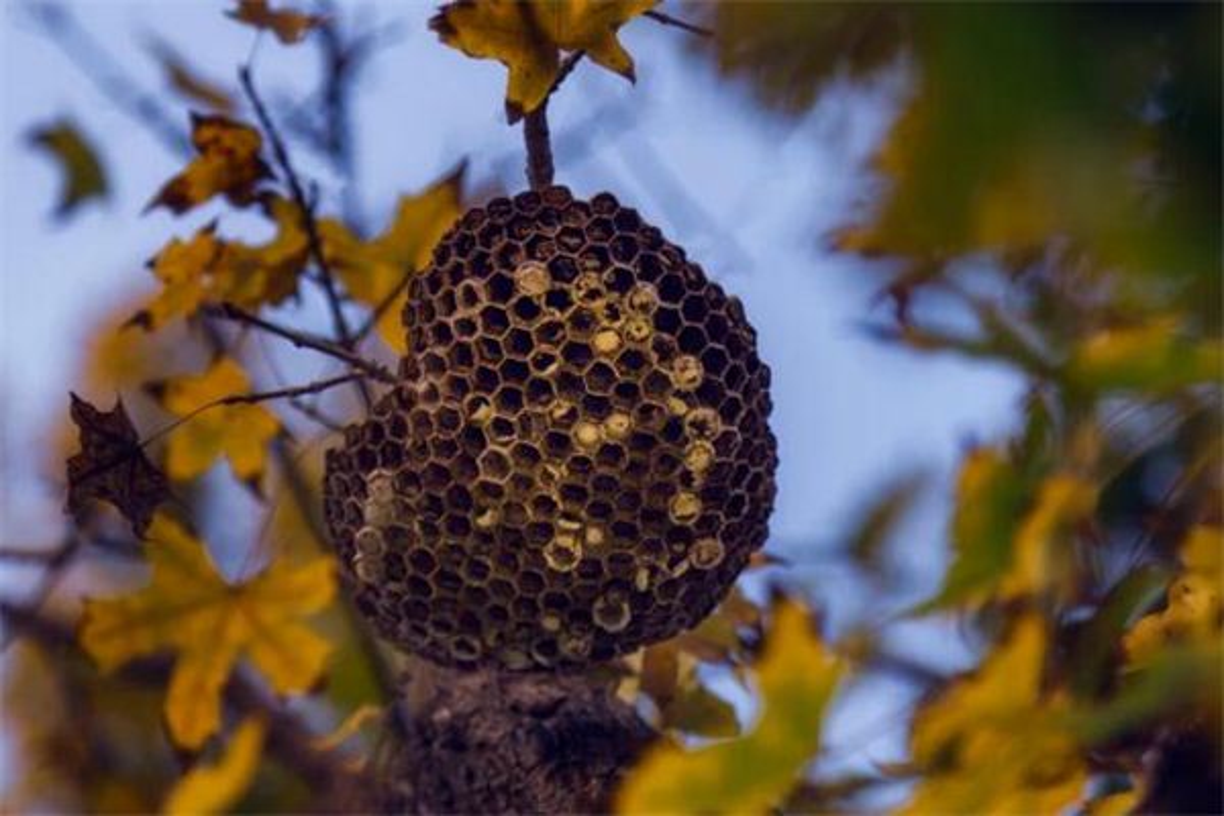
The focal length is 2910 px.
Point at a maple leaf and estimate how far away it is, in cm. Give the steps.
Pixel: (211, 627)
Opposite edges: (80, 629), (321, 637)
Apparent span = sqrt((321 - 80)**2 + (637 - 629)**2) = 241 px
True span ~ 6.5 cm
Distance = focal length * true span / apparent span = 2910 * 6.5 / 241 = 78.5 cm
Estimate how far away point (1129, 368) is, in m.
0.562
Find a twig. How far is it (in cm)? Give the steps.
Pixel: (304, 217)
Opposite edges: (243, 66), (370, 404)
Apparent span = sqrt((370 - 243)**2 + (404 - 66)**2) = 361 px
True span ~ 9.4 cm
Distance = focal length * true span / apparent span = 2910 * 9.4 / 361 = 75.8 cm
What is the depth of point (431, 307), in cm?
68.9
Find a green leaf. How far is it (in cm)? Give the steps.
Pixel: (72, 164)
Opposite edges: (54, 123), (88, 200)
Apparent span = sqrt((88 - 54)**2 + (200 - 123)**2) = 84 px
True span ~ 2.7 cm
Distance = focal length * true span / apparent span = 2910 * 2.7 / 84 = 93.5 cm
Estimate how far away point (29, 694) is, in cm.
112.8
